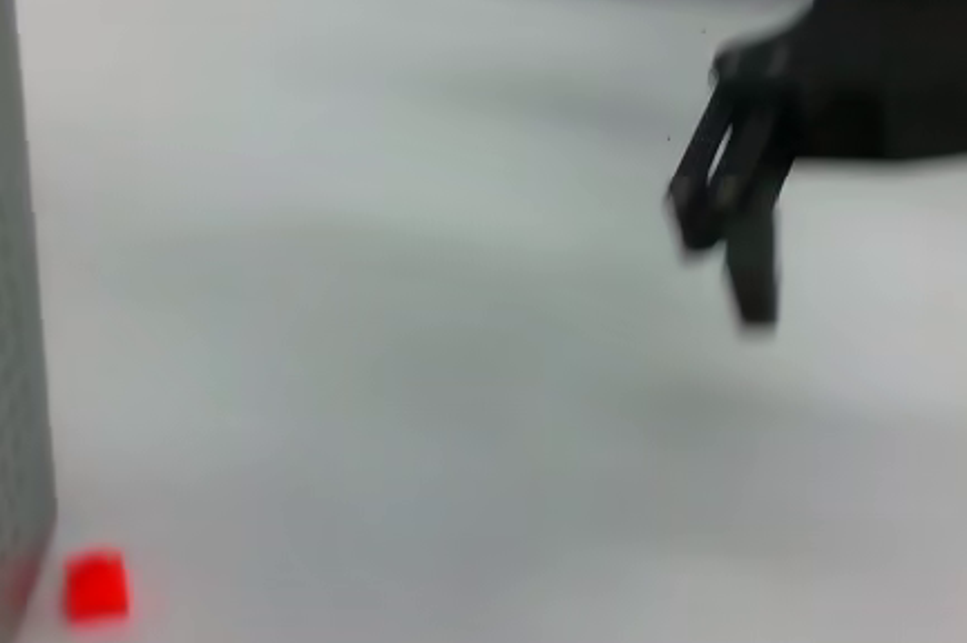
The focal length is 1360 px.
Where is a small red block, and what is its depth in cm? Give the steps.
Position in the image: (99, 586)
Endpoints: (92, 553), (98, 620)
Apparent size = √((98 - 92)² + (620 - 553)²) = 67 px
True size ≈ 1.8 cm
Depth = focal length · true size / apparent size = 1360 · 1.8 / 67 = 36.5 cm
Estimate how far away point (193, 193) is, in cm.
57.1
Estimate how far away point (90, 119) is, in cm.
62.8
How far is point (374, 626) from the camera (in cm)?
36.6
